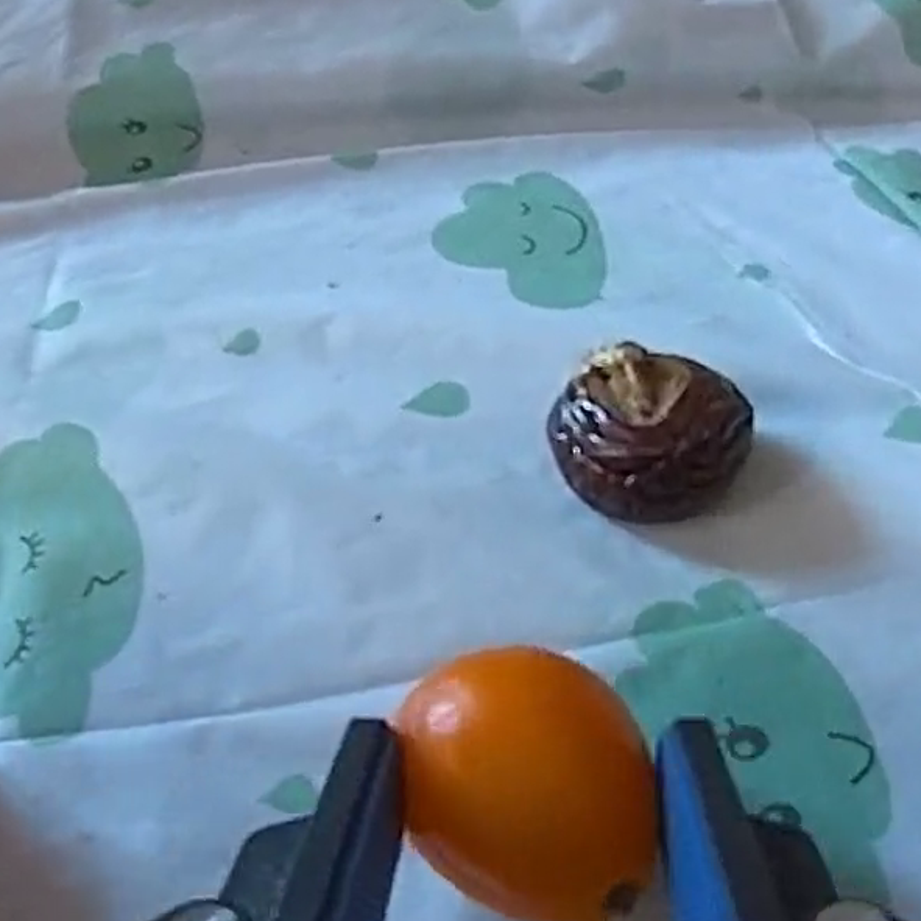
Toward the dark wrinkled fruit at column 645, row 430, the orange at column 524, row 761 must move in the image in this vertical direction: up.
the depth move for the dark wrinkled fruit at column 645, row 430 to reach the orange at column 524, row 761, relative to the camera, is closer
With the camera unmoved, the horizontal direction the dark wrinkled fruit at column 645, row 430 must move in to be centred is left.
